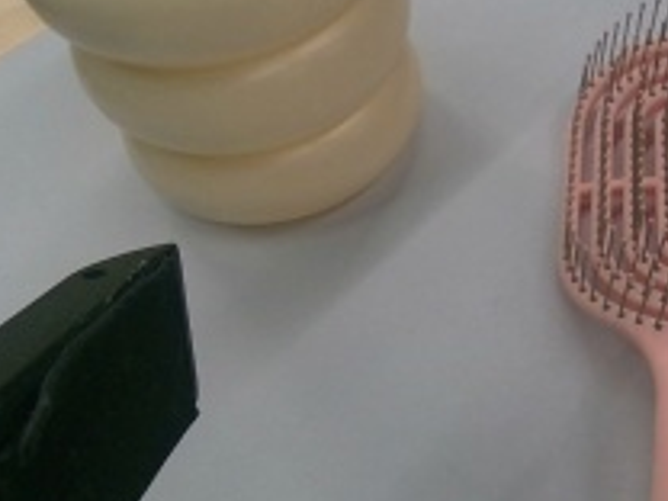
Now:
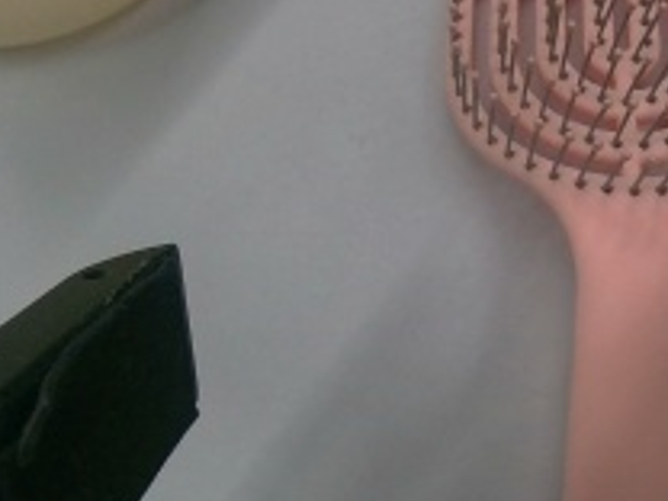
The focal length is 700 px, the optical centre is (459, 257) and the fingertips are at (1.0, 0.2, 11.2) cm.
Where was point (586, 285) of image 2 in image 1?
[662, 396]
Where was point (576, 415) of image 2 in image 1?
[655, 494]
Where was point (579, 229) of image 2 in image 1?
[657, 357]
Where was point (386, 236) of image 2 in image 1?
[509, 368]
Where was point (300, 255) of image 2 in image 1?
[441, 378]
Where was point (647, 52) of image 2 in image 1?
out of view
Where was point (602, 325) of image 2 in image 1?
out of view
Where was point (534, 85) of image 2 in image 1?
[623, 265]
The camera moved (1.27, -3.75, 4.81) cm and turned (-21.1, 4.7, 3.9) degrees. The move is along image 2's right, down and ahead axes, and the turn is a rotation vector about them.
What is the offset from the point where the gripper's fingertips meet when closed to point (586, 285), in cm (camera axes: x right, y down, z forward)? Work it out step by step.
In image 1: (662, 396)
Lens distortion: small
Corrected for the turn = (662, 396) rotated by (21.1, -4.7, -3.9) degrees = (600, 123)
Shift in y = 123 - 285 = -162 px
Pixels from centre = 123 - 257 = -134 px
Depth = (focal length * move down - pixels from centre * move ahead) / shift = (700 * (-3.75) - (-134) * 4.81) / (-162) = (-2625 - (-644.54)) / (-162) = -1980.46 / (-162) = 12.2 cm
Right of the camera = (x - centre x) * depth / focal length = (586 - 459) * 12.2 / 700 = 2.2 cm
Down from the camera = (y - centre y) * depth / focal length = (285 - 257) * 12.2 / 700 = 0.5 cm
From the fingertips = (right, down, depth) - fingertips = (2.2, 0.5, 12.2) - (1.0, 0.2, 11.2) = (1.2, 0.3, 1.0) cm
Would closing now pinch that exact spot? maybe
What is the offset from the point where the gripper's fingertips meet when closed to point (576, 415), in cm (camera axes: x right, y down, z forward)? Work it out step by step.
In image 1: (655, 494)
Lens distortion: small
Corrected for the turn = (655, 494) rotated by (21.1, -4.7, -3.9) degrees = (592, 215)
Shift in y = 215 - 415 = -200 px
Pixels from centre = 215 - 257 = -42 px
Depth = (focal length * move down - pixels from centre * move ahead) / shift = (700 * (-3.75) - (-42) * 4.81) / (-200) = (-2625 - (-202.02)) / (-200) = -2422.98 / (-200) = 12.1 cm
Right of the camera = (x - centre x) * depth / focal length = (576 - 459) * 12.1 / 700 = 2.0 cm
Down from the camera = (y - centre y) * depth / focal length = (415 - 257) * 12.1 / 700 = 2.7 cm
From the fingertips = (right, down, depth) - fingertips = (2.0, 2.7, 12.1) - (1.0, 0.2, 11.2) = (1.0, 2.5, 0.9) cm
Would closing now pinch that exact spot? no
